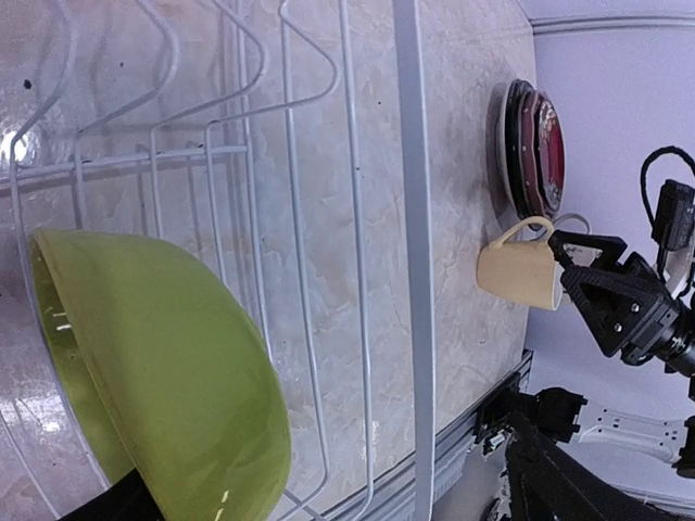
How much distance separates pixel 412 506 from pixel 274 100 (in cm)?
46.7

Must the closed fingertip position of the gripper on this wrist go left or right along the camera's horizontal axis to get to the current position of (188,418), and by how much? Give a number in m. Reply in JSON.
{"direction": "left", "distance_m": 0.037}

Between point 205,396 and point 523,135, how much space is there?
1.529 feet

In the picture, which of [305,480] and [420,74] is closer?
[420,74]

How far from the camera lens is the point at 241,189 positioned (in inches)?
8.11

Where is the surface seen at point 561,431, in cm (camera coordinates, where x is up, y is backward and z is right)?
(-26.2, -48.9, 32.9)

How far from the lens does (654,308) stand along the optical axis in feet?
0.724

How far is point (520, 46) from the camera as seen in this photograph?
0.567m

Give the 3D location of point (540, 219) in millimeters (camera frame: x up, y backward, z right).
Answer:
(47, -395, 216)

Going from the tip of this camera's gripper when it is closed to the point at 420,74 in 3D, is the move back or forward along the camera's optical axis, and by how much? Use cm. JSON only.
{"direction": "forward", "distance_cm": 2.9}

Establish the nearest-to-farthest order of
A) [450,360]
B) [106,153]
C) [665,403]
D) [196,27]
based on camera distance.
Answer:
[106,153], [196,27], [450,360], [665,403]

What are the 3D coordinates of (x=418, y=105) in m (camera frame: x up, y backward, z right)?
(0.055, -0.127, 0.025)

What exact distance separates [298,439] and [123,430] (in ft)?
0.704

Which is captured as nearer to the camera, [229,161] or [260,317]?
[229,161]

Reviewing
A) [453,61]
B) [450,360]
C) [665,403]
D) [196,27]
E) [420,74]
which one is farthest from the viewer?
[665,403]

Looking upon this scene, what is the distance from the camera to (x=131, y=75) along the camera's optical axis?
148mm

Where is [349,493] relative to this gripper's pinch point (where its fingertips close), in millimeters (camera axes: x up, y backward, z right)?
(-166, -220, -1)

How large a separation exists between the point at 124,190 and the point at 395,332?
0.826 feet

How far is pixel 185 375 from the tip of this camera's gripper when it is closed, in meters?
0.048

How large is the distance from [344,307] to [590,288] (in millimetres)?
191

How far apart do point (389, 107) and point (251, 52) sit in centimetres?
13.5

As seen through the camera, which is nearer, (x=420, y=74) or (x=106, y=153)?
(x=420, y=74)

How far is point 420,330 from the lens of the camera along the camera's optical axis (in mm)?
147

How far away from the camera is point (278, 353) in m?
0.237

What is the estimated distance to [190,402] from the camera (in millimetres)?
77

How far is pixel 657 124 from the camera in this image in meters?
0.554

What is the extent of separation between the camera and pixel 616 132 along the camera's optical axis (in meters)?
0.617
